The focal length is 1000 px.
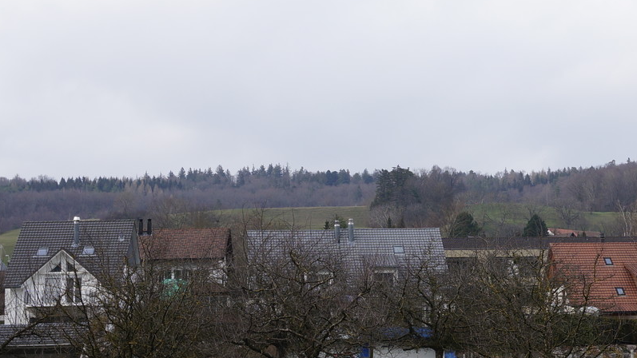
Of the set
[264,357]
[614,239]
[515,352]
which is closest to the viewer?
[515,352]

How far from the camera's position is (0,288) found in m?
56.1

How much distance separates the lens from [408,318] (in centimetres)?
4496

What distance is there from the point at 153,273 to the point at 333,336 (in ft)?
22.1

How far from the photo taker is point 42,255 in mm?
77756

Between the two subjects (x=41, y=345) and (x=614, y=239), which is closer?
(x=41, y=345)

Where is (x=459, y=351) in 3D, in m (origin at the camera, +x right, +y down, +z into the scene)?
(6.58, 8.08, 46.30)

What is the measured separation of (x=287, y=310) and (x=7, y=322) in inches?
1525

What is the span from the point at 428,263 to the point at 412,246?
90.7ft

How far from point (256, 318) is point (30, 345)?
2310cm

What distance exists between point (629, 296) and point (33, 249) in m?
44.1

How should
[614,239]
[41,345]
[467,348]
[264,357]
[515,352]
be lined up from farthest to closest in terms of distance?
[614,239] > [41,345] > [467,348] > [264,357] > [515,352]

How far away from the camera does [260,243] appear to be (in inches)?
1903

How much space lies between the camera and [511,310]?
29907 mm

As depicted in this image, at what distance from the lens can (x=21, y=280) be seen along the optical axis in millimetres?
75388

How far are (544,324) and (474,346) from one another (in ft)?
45.3

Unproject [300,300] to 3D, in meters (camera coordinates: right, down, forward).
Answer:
(-0.56, 4.32, 36.13)

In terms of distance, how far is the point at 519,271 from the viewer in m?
39.1

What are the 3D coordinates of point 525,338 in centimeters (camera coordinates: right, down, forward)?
(607, 470, 2879)

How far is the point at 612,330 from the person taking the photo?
42.1 m

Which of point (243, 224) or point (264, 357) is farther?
point (243, 224)

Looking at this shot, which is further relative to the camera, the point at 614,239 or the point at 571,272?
the point at 614,239

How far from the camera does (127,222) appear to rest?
83050mm
